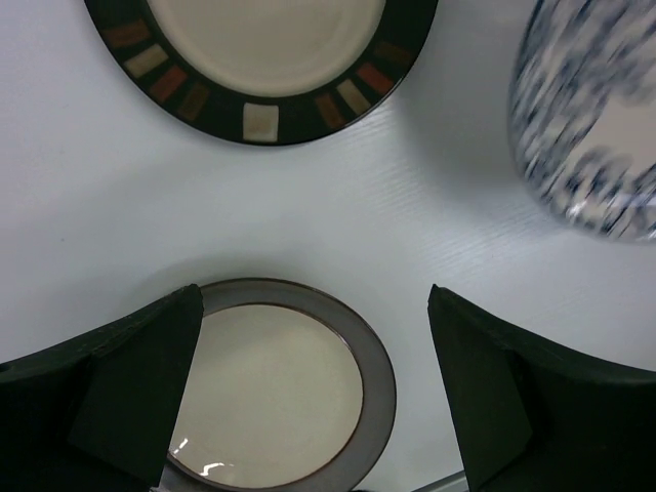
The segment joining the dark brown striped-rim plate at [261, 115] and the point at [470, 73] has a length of 6.2 inches.
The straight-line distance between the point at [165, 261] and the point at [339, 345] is 6.0 inches.
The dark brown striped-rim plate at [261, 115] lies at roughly 10.7 inches from the camera.
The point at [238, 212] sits 11.9 inches from the camera.
